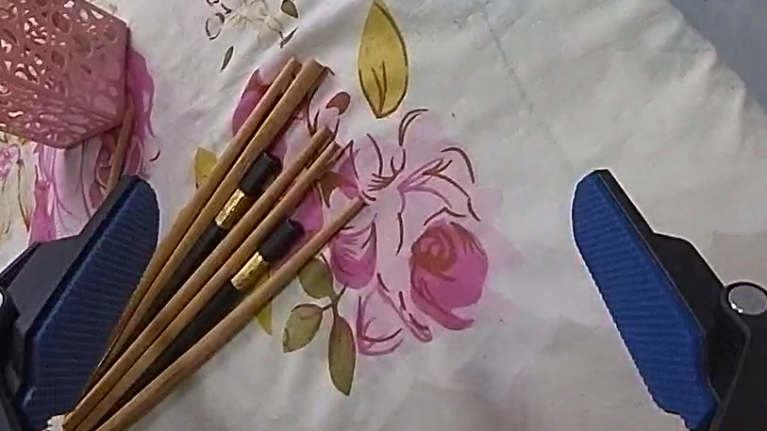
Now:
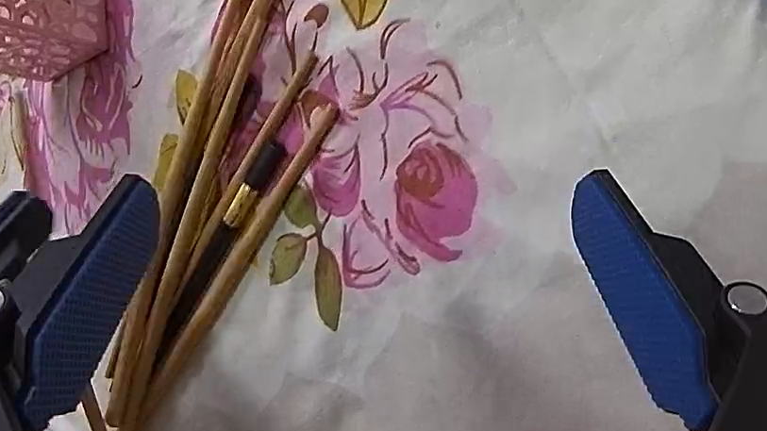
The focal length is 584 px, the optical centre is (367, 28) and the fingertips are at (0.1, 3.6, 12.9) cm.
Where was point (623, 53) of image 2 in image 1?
[622, 140]
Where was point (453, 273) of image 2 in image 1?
[463, 341]
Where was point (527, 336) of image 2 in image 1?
[534, 397]
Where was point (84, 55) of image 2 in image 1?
[102, 126]
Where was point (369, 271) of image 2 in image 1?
[382, 339]
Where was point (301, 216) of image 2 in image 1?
[318, 287]
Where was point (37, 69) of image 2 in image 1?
[51, 135]
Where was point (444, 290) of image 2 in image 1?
[455, 356]
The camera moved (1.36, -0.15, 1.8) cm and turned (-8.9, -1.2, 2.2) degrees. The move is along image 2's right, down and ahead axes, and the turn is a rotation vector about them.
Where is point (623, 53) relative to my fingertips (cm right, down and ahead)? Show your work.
In image 1: (622, 140)
Lens distortion: too large to triangulate
Depth: about 16.7 cm
Right of the camera: about 7.9 cm
Down from the camera: about 0.8 cm
Offset = (right, down, depth) - fingertips = (7.9, 0.8, 16.7) - (0.1, 3.6, 12.9) = (7.8, -2.8, 3.8) cm
Between the fingers? no
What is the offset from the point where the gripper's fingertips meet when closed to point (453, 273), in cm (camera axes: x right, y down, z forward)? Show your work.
In image 1: (463, 341)
Lens distortion: too large to triangulate
Depth: about 18.0 cm
Right of the camera: about 2.9 cm
Down from the camera: about 8.1 cm
Offset = (right, down, depth) - fingertips = (2.9, 8.1, 18.0) - (0.1, 3.6, 12.9) = (2.8, 4.5, 5.1) cm
Between the fingers? no
